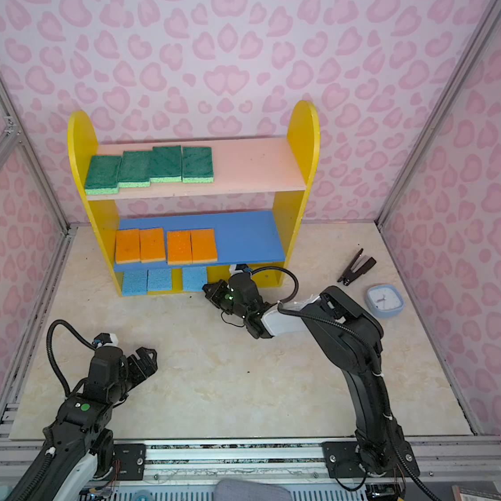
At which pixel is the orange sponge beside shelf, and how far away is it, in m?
(204, 248), 0.954 m
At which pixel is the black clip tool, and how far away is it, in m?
(364, 267), 1.069 m
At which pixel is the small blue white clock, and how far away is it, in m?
(383, 301), 0.978 m
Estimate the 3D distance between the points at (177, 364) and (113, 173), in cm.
52.2
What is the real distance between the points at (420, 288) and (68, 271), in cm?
115.0
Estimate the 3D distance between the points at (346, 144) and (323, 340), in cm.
69.7
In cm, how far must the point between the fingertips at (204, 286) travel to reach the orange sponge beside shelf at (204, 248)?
12.4
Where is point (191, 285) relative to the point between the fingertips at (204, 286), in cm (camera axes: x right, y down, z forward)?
-4.0, -0.2, -0.8
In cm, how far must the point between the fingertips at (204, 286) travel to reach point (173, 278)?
11.1
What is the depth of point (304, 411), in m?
0.821
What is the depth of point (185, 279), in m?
0.999
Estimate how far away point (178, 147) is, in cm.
80.2
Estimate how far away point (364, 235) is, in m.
1.208
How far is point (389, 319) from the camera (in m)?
0.971
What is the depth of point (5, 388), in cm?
90.7
